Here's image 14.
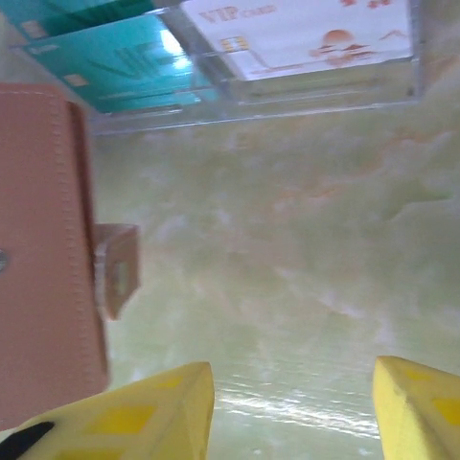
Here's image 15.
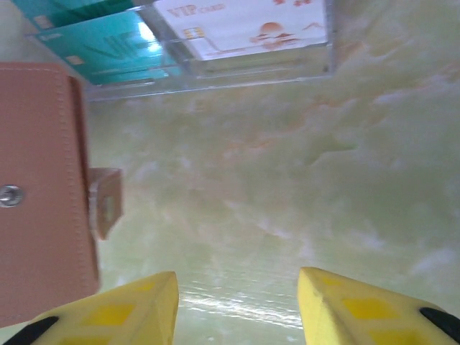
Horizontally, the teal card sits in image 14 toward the left.
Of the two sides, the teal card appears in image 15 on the left.
